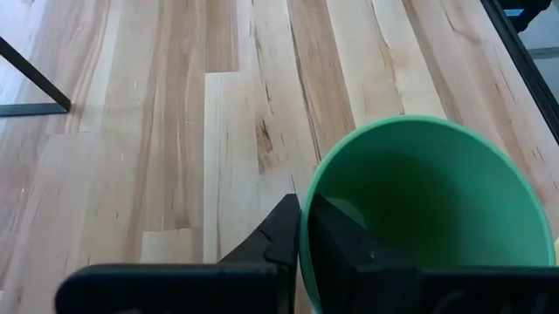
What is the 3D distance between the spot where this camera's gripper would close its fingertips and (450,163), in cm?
6.3

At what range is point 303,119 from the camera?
0.252m

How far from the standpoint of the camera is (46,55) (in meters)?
0.269

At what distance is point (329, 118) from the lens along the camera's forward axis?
25.3 centimetres

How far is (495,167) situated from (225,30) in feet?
0.880

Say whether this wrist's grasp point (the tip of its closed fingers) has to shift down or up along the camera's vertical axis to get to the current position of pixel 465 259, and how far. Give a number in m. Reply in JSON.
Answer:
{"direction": "down", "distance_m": 0.023}

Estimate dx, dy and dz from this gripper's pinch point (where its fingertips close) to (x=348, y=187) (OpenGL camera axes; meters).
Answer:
(0.026, 0.004, -0.040)

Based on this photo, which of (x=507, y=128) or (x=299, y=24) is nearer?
(x=507, y=128)

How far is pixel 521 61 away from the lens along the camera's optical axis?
11.41 inches

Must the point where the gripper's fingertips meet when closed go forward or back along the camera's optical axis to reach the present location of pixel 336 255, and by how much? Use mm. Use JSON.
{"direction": "back", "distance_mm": 41}

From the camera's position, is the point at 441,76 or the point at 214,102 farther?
the point at 441,76

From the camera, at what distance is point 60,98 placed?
23.6cm

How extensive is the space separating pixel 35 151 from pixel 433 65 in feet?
1.215

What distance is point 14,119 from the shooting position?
24.1 cm

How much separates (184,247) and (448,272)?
0.199 metres

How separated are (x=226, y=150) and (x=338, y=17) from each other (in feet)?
0.639

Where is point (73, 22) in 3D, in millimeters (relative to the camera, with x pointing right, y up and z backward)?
(-213, 141, -287)

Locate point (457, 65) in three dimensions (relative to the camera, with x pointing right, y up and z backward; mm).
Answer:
(178, 95, -284)

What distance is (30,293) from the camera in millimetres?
189

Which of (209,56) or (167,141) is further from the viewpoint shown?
(209,56)

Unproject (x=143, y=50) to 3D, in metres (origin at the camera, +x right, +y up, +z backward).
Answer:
(-0.136, 0.108, -0.276)

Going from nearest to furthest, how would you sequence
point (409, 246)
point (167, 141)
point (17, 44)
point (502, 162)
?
point (502, 162) → point (409, 246) → point (167, 141) → point (17, 44)

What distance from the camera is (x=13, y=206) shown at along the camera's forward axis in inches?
8.35

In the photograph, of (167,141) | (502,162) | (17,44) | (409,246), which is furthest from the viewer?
(17,44)

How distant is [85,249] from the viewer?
202 mm

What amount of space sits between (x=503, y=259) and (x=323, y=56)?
23.1cm

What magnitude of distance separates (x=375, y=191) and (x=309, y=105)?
0.423 ft
